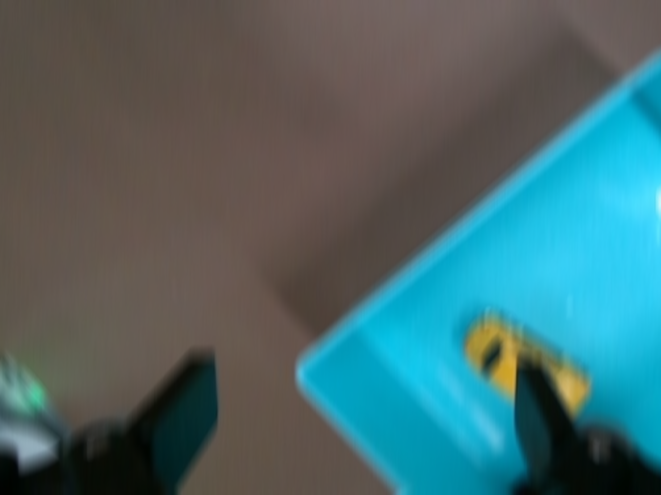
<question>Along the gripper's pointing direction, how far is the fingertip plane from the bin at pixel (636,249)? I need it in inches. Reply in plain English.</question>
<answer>9.1 inches ahead.</answer>
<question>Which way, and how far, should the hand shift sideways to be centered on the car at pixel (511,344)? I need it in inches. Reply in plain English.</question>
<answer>Something like 3.8 inches to the right.</answer>
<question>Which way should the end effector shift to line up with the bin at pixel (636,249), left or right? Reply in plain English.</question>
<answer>I'm going with right.</answer>
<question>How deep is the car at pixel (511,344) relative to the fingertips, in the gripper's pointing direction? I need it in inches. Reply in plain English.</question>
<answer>Roughly 8.8 inches.</answer>
